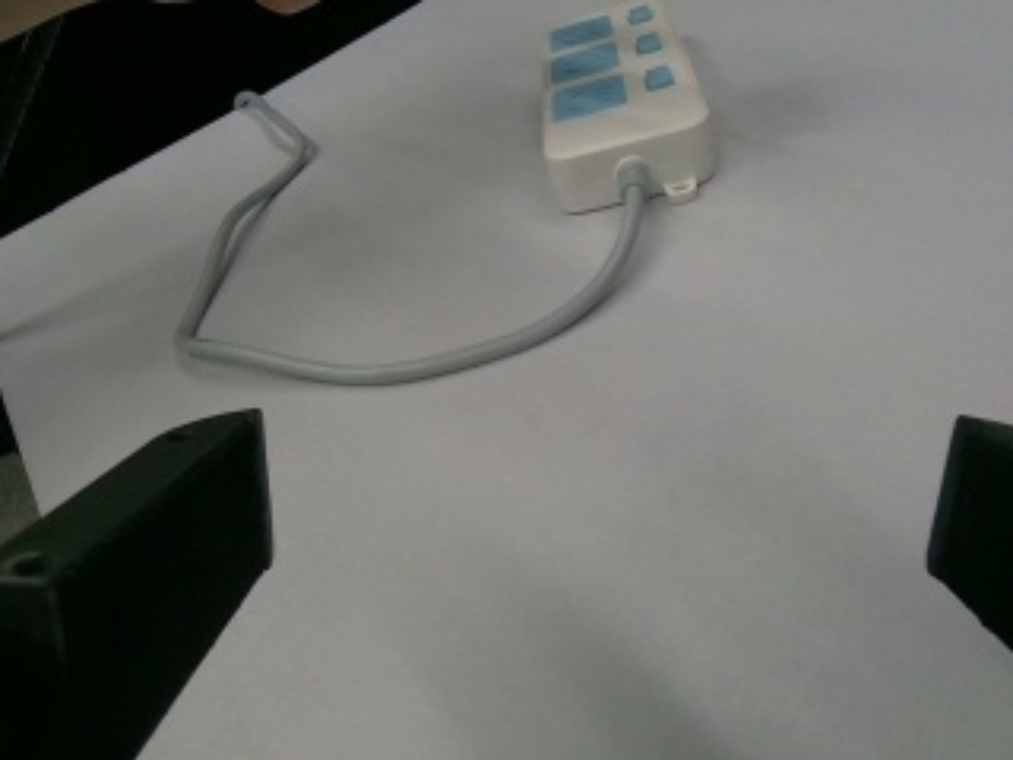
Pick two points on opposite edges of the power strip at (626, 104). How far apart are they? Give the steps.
True size ≈ 7.2 cm
Endpoints: (541, 112), (702, 97)
Apparent size = √((702 − 541)² + (112 − 97)²) = 162 px
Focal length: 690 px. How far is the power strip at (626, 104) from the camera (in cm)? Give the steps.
Depth = focal length × true size / apparent size = 690 × 7.2 / 162 = 30.7 cm
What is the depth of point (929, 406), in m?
0.190
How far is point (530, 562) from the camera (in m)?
0.195
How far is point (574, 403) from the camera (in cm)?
23.0
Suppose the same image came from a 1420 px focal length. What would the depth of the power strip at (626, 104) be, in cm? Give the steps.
Depth = focal length × true size / apparent size = 1420 × 7.2 / 162 = 63.1 cm
